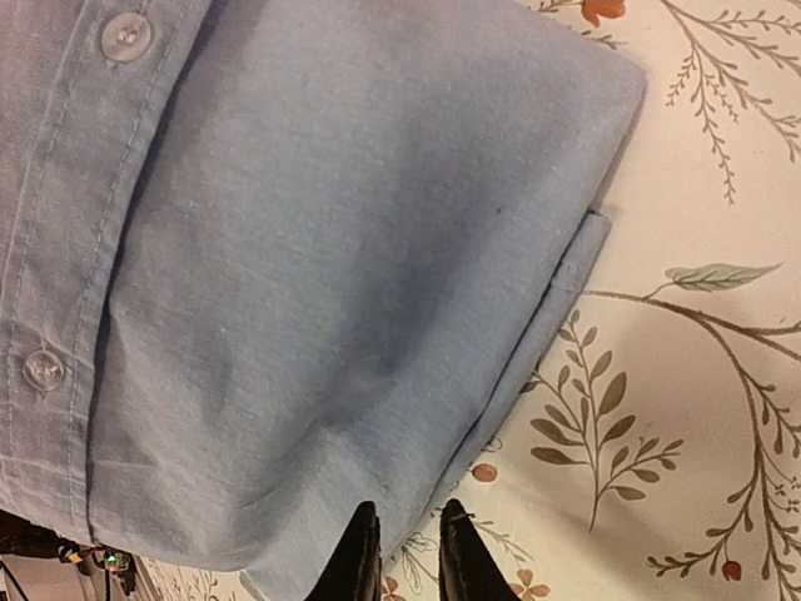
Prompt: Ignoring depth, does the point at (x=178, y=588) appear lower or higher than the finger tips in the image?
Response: lower

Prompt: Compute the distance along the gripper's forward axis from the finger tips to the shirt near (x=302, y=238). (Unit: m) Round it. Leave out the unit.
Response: 0.03

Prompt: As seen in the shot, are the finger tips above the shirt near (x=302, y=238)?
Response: no

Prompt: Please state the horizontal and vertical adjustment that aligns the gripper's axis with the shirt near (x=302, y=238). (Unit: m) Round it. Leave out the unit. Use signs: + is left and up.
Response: (0.02, 0.06)

